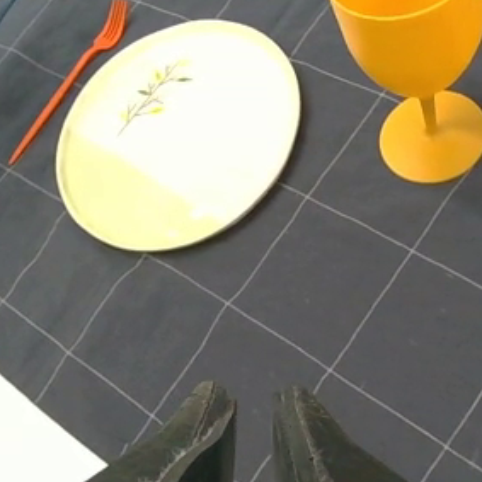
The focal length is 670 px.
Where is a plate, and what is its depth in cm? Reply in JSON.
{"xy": [177, 135], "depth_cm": 53.4}
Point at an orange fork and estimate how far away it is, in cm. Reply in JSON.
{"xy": [109, 36], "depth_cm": 60.0}
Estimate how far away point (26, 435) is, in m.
0.495
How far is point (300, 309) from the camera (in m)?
0.459
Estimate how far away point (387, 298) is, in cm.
44.2
